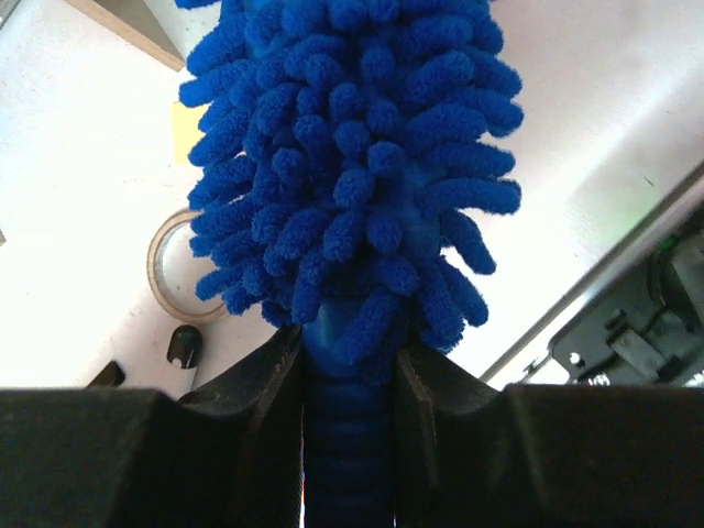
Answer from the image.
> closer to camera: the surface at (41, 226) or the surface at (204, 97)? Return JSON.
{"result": "surface at (204, 97)"}
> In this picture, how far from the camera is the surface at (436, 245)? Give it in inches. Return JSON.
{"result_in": 4.3}
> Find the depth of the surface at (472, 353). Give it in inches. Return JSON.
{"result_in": 12.0}
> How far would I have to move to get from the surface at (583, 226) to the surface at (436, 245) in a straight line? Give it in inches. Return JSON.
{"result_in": 8.8}
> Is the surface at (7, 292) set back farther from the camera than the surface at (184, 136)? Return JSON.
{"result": true}
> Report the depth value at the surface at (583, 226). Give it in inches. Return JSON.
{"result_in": 11.2}
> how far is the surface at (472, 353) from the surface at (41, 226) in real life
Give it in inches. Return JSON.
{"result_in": 16.0}
